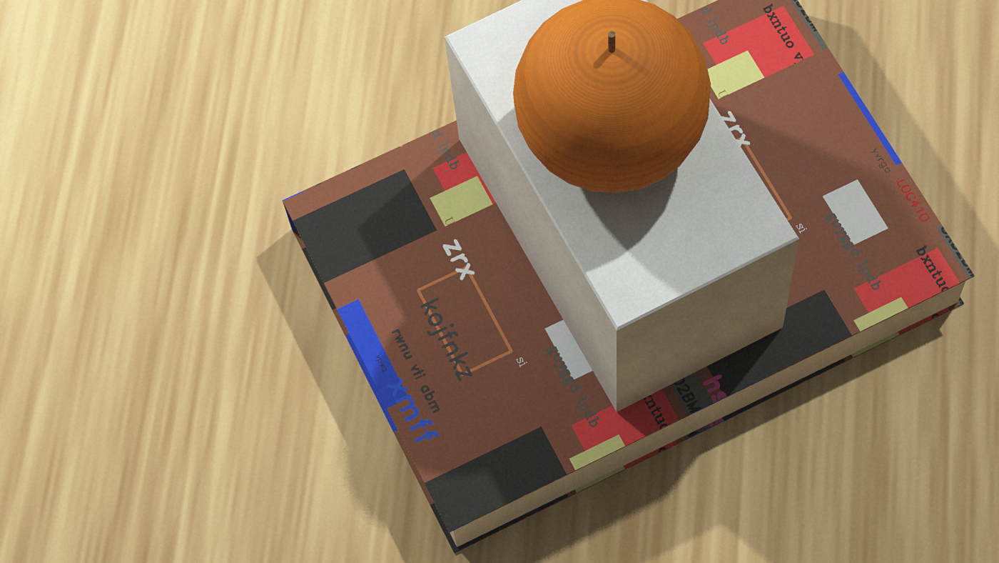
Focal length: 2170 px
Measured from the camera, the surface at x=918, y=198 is 86.2 centimetres away.
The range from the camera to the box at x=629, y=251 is 76.7 centimetres.
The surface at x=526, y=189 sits 79.3 centimetres from the camera.
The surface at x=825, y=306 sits 84.6 centimetres from the camera.
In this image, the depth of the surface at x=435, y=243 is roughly 86.5 centimetres.
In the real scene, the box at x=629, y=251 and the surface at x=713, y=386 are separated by 9.3 centimetres, point to point.
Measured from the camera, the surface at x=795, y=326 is 84.3 centimetres away.
